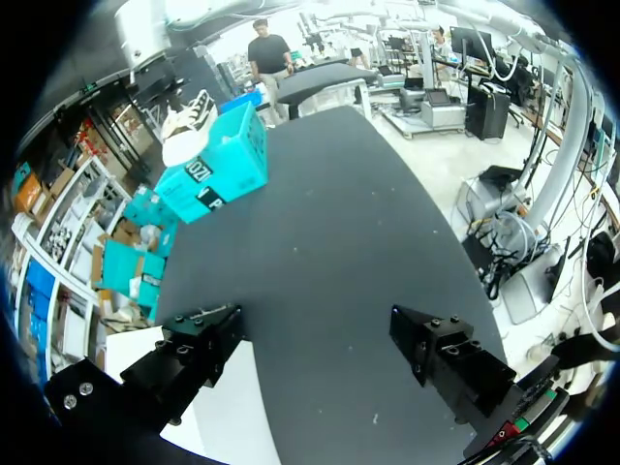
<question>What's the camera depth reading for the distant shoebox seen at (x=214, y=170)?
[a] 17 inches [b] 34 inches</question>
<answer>a</answer>
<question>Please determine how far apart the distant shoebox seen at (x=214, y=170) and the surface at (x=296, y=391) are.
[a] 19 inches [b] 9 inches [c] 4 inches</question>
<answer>a</answer>
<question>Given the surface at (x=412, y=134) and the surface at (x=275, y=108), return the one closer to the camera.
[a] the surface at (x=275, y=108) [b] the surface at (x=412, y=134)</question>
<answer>a</answer>
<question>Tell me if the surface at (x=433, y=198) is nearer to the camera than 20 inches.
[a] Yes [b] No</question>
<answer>b</answer>
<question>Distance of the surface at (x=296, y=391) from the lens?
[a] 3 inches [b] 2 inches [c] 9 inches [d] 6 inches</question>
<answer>c</answer>
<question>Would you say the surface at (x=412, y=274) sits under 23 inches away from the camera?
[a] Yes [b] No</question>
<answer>a</answer>
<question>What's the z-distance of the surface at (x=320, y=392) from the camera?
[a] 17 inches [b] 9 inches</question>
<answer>b</answer>
